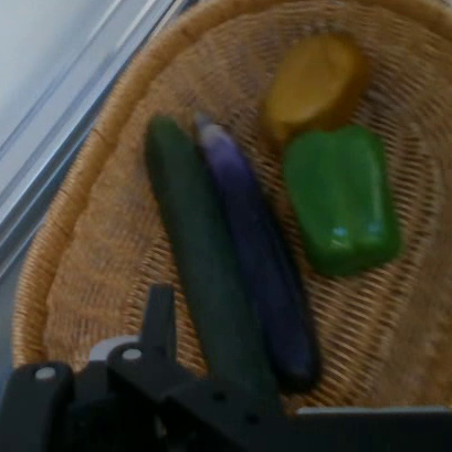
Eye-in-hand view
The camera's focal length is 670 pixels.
Turn this picture through a full turn: is the basket seen at (444, 103) then on the right or left of it?
Answer:
right
If this photo were mirrored horizontally, which would appear on the right, the dark green cucumber or the purple eggplant?
Answer:
the dark green cucumber
Poking the basket seen at (444, 103) so it moves toward the image's vertical centre line: left or right side?
Answer:
right
Would sliding the purple eggplant a little rightward in the image bring it nearer to the dark green cucumber?
Answer:
no
